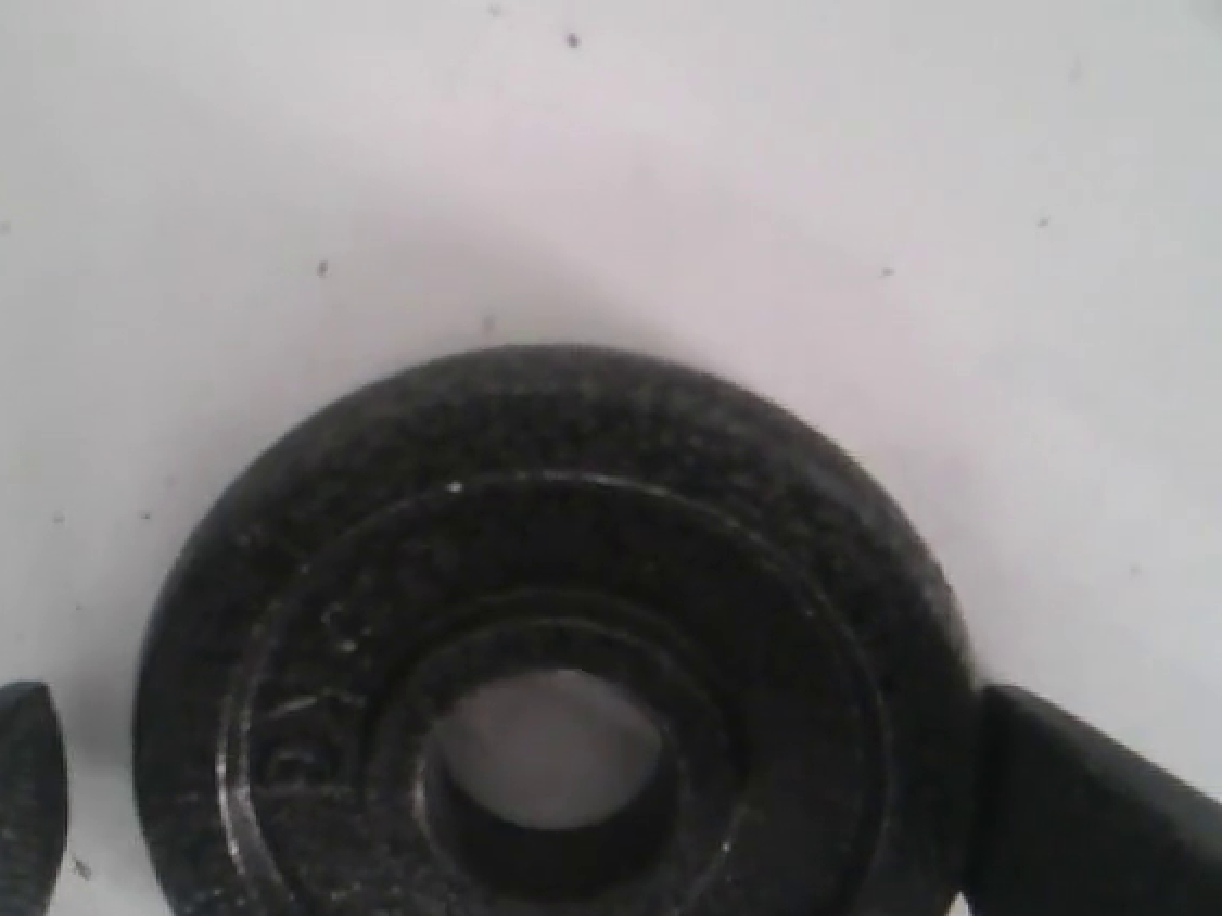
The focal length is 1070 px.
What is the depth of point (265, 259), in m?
0.112
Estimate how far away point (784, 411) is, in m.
0.106
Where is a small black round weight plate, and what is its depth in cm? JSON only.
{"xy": [491, 517], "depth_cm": 10.6}
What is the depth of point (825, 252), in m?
0.110
